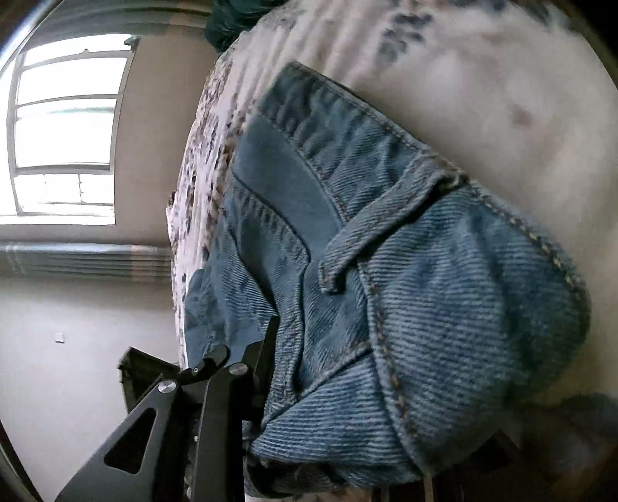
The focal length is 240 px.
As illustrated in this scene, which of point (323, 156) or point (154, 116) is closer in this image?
point (323, 156)

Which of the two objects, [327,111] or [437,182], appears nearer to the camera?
[437,182]

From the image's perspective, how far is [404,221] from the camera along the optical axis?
0.238 feet

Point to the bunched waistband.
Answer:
(456,309)

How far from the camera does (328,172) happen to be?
0.318 feet

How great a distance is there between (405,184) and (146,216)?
1859mm

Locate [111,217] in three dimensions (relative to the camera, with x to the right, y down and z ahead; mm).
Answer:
(-1430, -339, 1263)

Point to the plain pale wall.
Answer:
[77, 328]

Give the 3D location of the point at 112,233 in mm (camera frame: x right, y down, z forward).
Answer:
(-1507, -240, 1361)

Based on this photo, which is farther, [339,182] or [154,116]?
[154,116]

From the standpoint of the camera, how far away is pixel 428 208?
0.219 ft

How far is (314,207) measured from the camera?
0.335 feet

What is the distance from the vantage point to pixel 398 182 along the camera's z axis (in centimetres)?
7.5

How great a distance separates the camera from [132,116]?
849mm

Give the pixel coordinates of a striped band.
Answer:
(85, 258)

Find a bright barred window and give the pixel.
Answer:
(66, 127)

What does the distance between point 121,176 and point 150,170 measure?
0.695 feet

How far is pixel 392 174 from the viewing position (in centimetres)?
7.7

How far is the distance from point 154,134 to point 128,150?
0.198 m

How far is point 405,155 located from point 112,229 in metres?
1.993

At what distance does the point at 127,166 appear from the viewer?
107.0 centimetres
